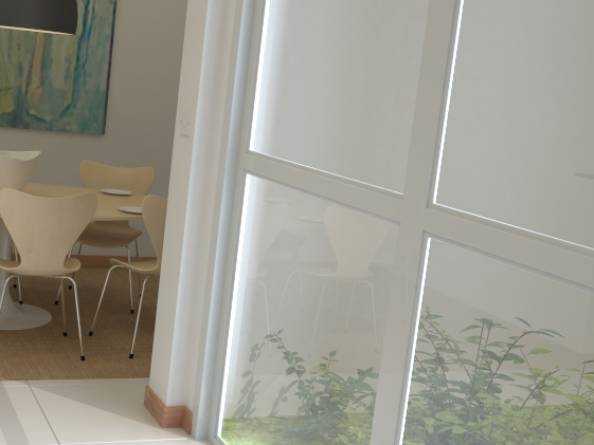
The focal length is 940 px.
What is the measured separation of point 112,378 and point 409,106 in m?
2.52

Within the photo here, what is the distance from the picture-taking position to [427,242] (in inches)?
105

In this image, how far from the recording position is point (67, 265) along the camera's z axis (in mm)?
5006

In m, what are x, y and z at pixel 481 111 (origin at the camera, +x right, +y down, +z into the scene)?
(0.48, -0.29, 2.49)

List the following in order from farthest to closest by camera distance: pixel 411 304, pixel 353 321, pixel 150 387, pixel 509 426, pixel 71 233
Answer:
pixel 71 233
pixel 150 387
pixel 353 321
pixel 411 304
pixel 509 426

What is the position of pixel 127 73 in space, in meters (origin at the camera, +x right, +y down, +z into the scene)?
(-1.27, -1.12, 6.93)

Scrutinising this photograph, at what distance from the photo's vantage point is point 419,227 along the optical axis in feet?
8.85

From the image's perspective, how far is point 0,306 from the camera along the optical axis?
4678 millimetres

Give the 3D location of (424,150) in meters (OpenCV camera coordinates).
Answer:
(0.36, -0.20, 2.69)

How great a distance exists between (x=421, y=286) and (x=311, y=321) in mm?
670

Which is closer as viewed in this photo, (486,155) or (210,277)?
(486,155)

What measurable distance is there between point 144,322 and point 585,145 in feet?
13.2

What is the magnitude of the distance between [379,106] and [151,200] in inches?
88.9

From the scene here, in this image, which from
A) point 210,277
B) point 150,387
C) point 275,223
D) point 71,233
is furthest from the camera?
point 71,233

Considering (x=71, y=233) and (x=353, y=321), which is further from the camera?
(x=71, y=233)

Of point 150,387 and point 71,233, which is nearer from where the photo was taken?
point 150,387

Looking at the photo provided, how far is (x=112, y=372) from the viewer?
478cm

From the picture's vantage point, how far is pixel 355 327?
9.89 feet

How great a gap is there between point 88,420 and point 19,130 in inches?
125

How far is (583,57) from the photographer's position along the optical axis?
217cm

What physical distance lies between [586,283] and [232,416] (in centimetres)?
206

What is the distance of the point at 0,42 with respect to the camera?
645cm

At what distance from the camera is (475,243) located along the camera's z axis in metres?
2.47
